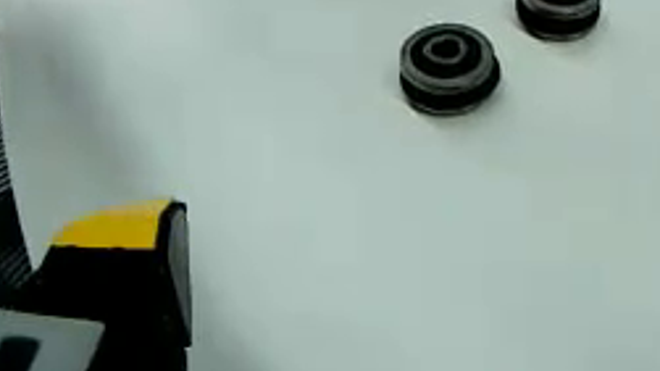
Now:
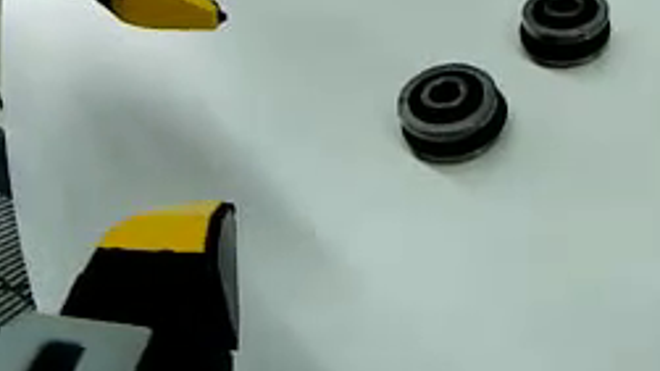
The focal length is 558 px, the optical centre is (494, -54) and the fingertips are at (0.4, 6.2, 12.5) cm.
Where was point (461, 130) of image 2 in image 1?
[457, 86]
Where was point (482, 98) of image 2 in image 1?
[479, 59]
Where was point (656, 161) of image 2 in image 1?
[635, 140]
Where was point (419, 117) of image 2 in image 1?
[419, 68]
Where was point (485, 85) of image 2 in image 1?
[483, 47]
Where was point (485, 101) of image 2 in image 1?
[482, 62]
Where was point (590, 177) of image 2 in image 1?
[574, 146]
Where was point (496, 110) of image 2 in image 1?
[491, 72]
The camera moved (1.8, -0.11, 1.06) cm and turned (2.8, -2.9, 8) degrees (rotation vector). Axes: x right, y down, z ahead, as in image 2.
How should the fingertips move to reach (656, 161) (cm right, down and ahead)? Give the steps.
Match in image 1: (635, 140)
Lens distortion: noticeable, but triangulation still works here
Corrected for the turn = (635, 140) rotated by (-2.8, 2.9, -8) degrees = (697, 150)
Parallax in x = 697 - 656 = 41 px
Pixels from centre = 697 - 494 = 203 px
Depth = (focal length · move right - pixels from centre · move ahead) / parallax = (558 · 1.8 - 203 · 1.06) / 41 = (1004.4 - 215.18) / 41 = 789.22 / 41 = 19.2 cm
Right of the camera ≈ 6.0 cm
Down from the camera ≈ 8.0 cm
Offset = (right, down, depth) - fingertips = (6.0, 8.0, 19.2) - (0.4, 6.2, 12.5) = (5.6, 1.8, 6.7) cm
Between the fingers? no
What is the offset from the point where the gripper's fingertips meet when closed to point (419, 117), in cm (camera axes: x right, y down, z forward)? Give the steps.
Match in image 1: (419, 68)
Lens distortion: small
Corrected for the turn = (419, 68) rotated by (-2.8, 2.9, -8) degrees = (466, 104)
Parallax in x = 466 - 419 = 47 px
Pixels from centre = 466 - 494 = -28 px
Depth = (focal length · move right - pixels from centre · move ahead) / parallax = (558 · 1.8 - (-28) · 1.06) / 47 = (1004.4 - (-29.68)) / 47 = 1034.08 / 47 = 22.0 cm
Right of the camera ≈ -3.1 cm
Down from the camera ≈ 6.9 cm
Offset = (right, down, depth) - fingertips = (-3.1, 6.9, 22.0) - (0.4, 6.2, 12.5) = (-3.5, 0.7, 9.5) cm
Between the fingers? no
